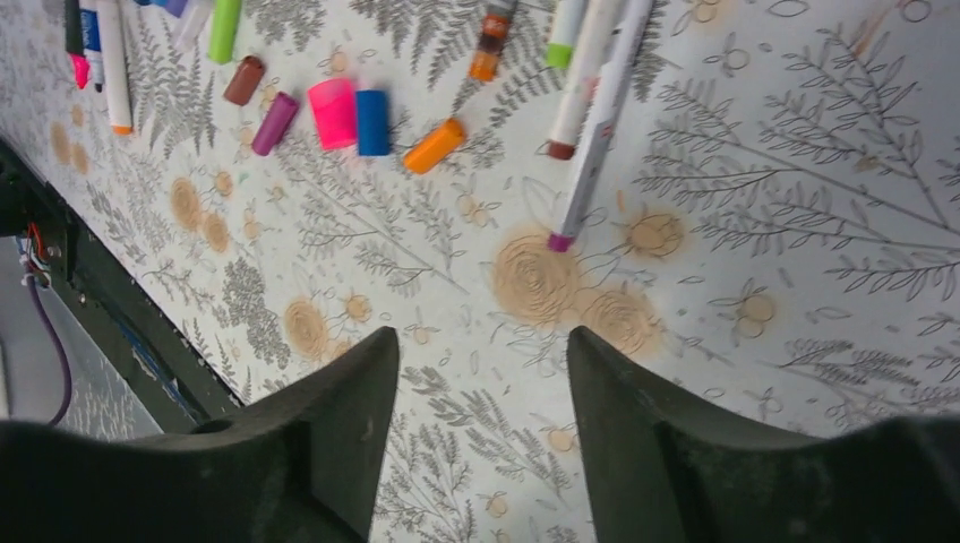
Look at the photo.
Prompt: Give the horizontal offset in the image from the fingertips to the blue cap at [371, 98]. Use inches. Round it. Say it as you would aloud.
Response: Left: two inches.

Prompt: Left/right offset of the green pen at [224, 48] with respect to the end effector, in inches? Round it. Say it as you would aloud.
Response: Left: six inches.

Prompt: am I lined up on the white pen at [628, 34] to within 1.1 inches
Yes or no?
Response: No.

